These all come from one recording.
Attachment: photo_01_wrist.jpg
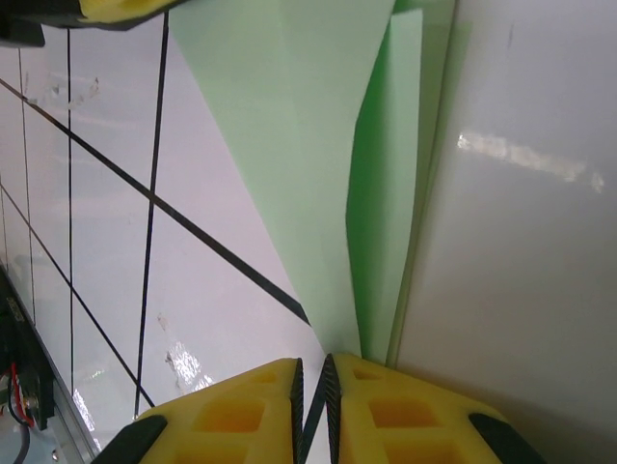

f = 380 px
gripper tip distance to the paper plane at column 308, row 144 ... 0.056 m
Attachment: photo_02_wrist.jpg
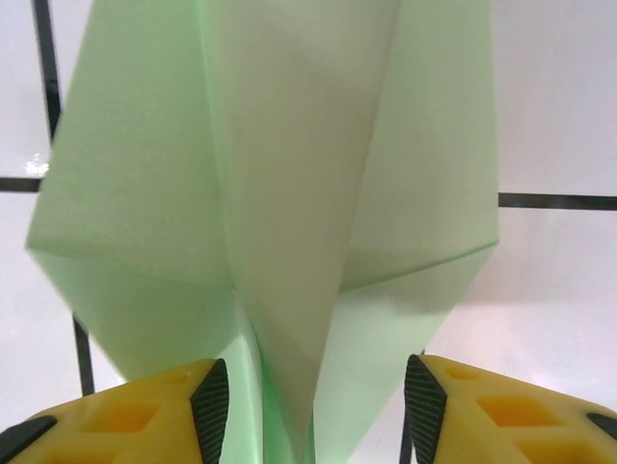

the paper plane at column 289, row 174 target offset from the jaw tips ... left 0.007 m, up 0.041 m and forward 0.032 m
